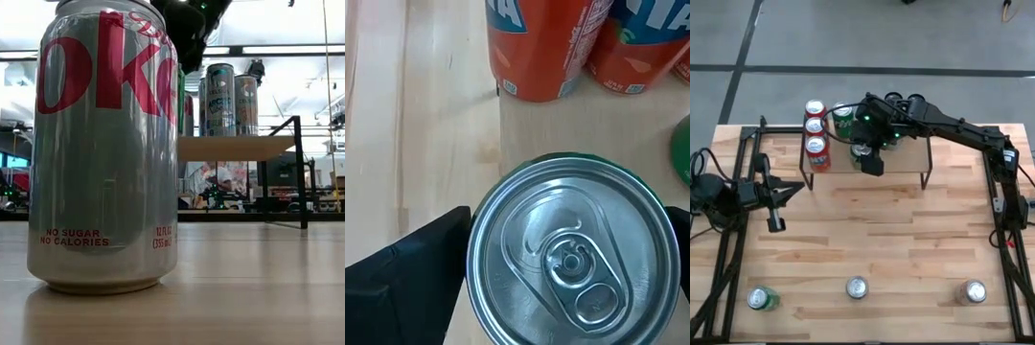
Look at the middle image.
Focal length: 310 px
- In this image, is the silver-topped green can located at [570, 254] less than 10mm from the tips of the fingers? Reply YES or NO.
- NO
